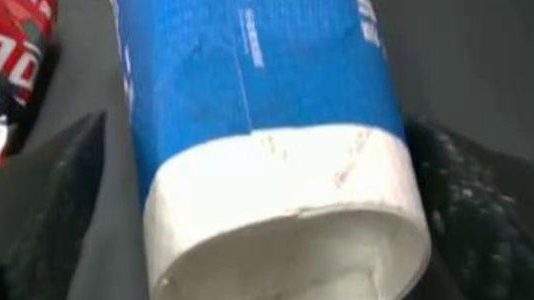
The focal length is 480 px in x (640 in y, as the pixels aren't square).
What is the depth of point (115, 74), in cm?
22.5
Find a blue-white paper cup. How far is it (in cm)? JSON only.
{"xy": [237, 26], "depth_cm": 10.7}
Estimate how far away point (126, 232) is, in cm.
16.3
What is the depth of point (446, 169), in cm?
11.2
